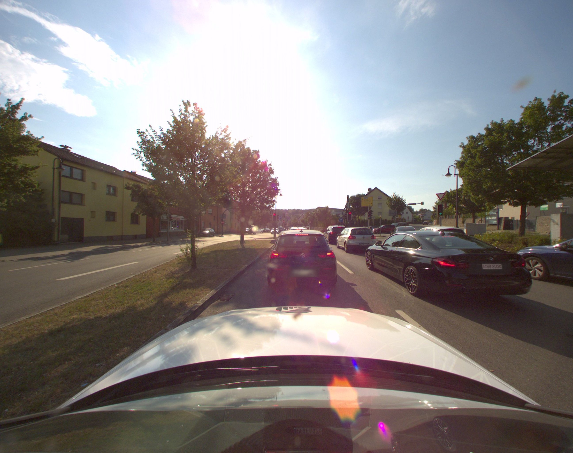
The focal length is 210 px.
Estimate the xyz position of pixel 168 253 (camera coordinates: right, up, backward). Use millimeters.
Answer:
(-7424, -1684, -13028)

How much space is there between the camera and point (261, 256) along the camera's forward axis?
35.4ft

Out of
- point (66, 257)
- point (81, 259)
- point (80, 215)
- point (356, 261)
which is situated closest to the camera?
point (356, 261)

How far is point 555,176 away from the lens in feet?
37.6

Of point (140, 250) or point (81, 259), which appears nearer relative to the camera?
point (81, 259)

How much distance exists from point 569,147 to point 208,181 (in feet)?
47.3

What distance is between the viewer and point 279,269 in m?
4.96

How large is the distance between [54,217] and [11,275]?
45.8ft

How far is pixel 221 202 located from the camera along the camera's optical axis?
15.8m

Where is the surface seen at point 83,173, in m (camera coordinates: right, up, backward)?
(-19.20, 4.74, -19.82)

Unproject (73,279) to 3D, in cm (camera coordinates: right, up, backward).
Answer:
(-670, -164, -664)

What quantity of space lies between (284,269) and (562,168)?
14.4 m

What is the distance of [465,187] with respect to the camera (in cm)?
1357

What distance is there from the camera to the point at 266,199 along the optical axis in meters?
18.8

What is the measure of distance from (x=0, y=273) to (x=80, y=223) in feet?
48.6

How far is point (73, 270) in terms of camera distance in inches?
313

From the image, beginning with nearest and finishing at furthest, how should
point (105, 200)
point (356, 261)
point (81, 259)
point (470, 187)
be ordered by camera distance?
point (356, 261)
point (81, 259)
point (470, 187)
point (105, 200)

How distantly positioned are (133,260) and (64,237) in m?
16.5

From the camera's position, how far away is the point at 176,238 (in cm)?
3056

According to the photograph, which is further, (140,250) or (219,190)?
(140,250)

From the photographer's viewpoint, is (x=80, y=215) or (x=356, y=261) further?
(x=80, y=215)

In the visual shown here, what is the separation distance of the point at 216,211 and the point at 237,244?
125 ft

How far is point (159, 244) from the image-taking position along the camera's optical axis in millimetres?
20411
